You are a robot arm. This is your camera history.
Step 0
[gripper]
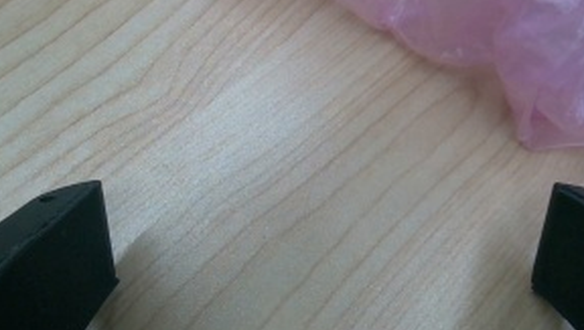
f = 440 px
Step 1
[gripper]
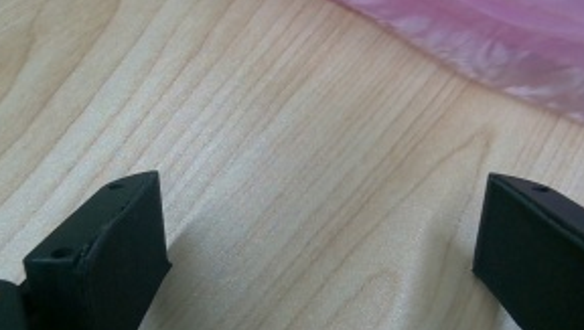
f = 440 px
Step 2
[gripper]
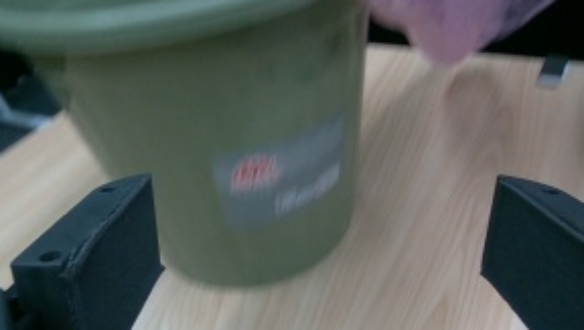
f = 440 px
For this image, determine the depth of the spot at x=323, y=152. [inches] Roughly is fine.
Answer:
10 inches
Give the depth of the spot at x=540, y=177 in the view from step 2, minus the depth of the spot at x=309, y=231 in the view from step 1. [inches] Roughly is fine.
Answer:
10 inches
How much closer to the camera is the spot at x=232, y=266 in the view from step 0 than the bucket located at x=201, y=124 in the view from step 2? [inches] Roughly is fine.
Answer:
4 inches
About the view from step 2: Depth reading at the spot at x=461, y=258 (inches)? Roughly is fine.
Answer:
12 inches
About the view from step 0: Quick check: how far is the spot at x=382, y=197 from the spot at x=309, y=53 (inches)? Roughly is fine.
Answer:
2 inches
